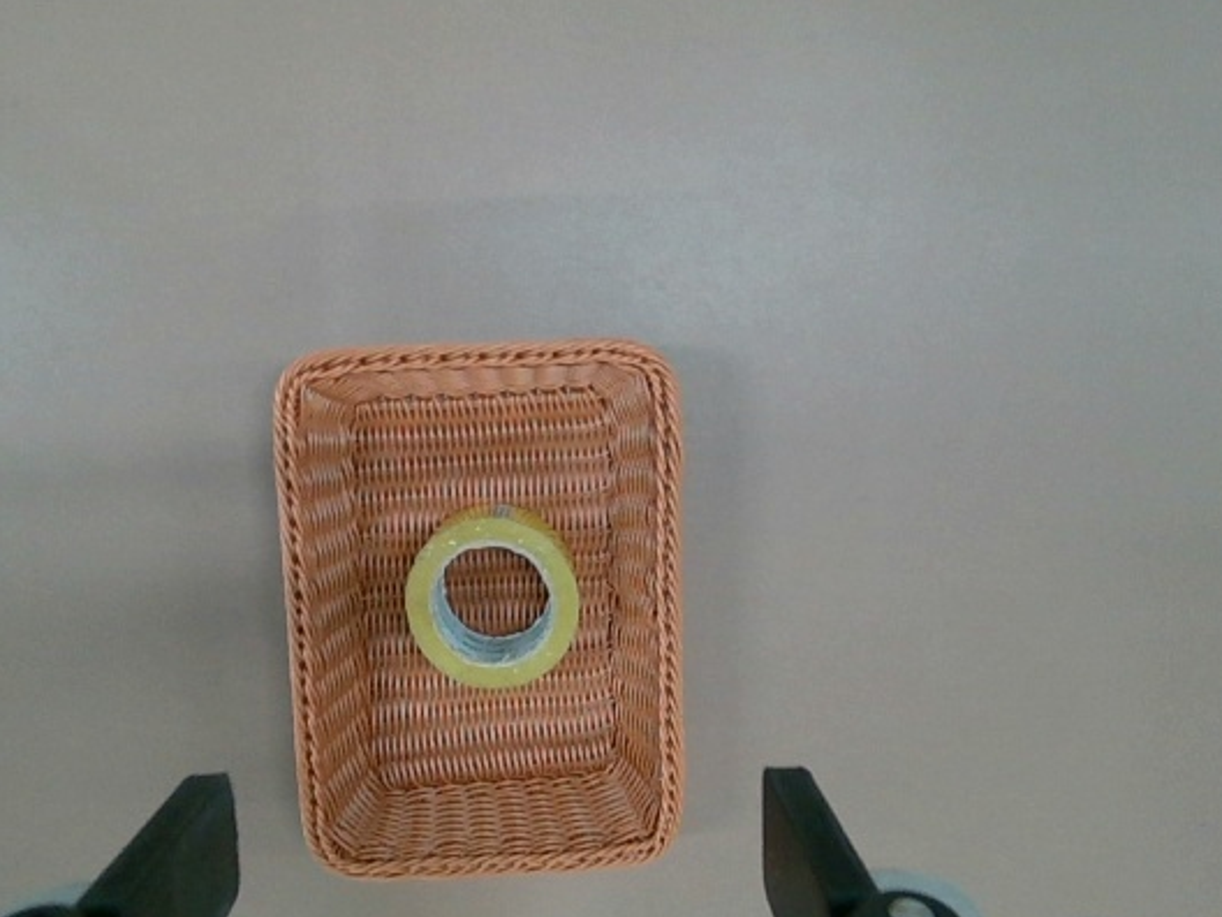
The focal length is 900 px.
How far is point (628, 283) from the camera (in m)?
0.59
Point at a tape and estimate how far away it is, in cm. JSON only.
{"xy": [438, 619], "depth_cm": 57.8}
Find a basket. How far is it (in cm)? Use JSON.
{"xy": [482, 357], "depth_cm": 54.7}
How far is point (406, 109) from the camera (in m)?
0.57
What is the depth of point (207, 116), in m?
0.57
